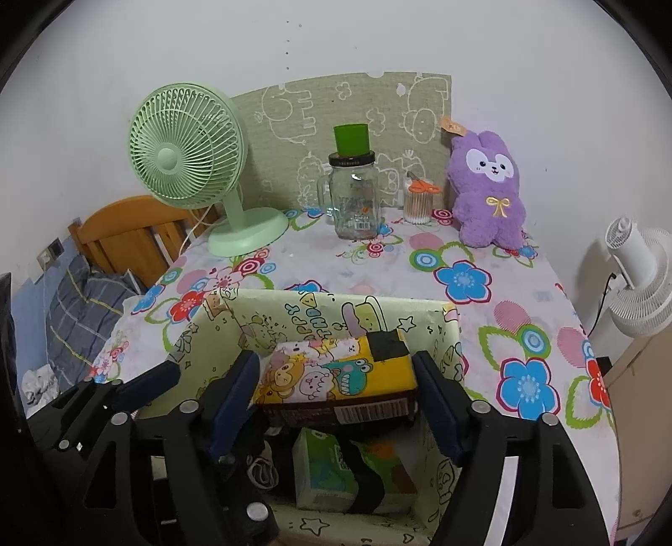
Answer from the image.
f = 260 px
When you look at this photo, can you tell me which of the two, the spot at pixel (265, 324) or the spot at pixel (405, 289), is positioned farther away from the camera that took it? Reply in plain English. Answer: Between the spot at pixel (265, 324) and the spot at pixel (405, 289), the one lying at greater depth is the spot at pixel (405, 289).
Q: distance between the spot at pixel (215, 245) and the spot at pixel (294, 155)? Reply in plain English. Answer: The segment joining the spot at pixel (215, 245) and the spot at pixel (294, 155) has a length of 24.4 cm.
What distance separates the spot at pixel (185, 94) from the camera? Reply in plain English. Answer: The depth of the spot at pixel (185, 94) is 22.8 cm.
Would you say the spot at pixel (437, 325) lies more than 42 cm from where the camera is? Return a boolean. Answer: false
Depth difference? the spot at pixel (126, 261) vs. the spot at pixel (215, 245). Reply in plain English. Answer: Along the viewing axis, the spot at pixel (126, 261) lies beyond the spot at pixel (215, 245) by 31.6 cm.
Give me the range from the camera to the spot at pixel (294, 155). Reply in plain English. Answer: In this image, the depth of the spot at pixel (294, 155) is roughly 48.4 cm.
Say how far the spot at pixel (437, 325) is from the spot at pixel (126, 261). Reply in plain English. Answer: The spot at pixel (437, 325) and the spot at pixel (126, 261) sit about 108.4 cm from each other.
